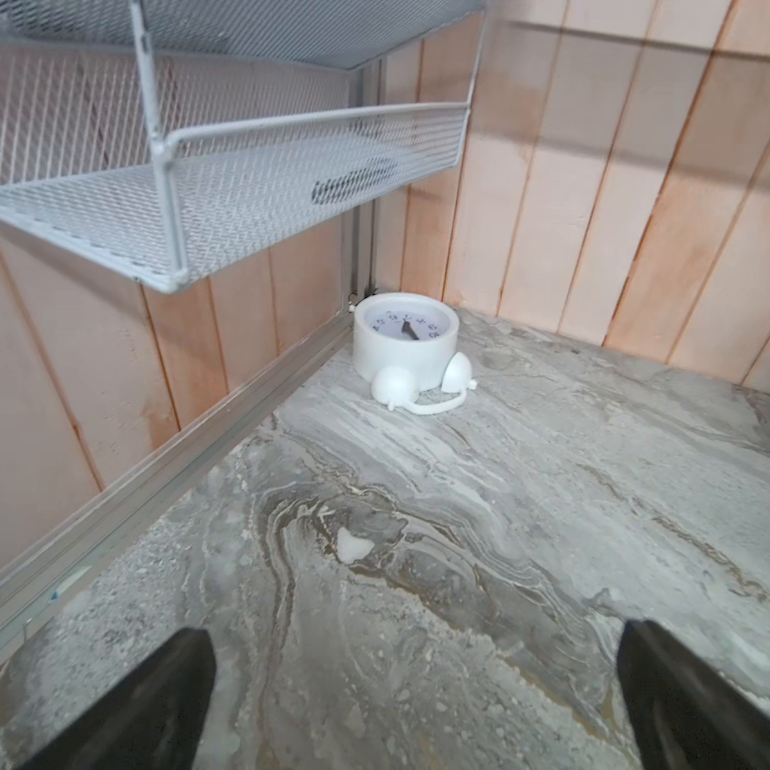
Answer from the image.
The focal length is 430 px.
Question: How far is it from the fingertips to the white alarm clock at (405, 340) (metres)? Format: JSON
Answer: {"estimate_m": 0.246}

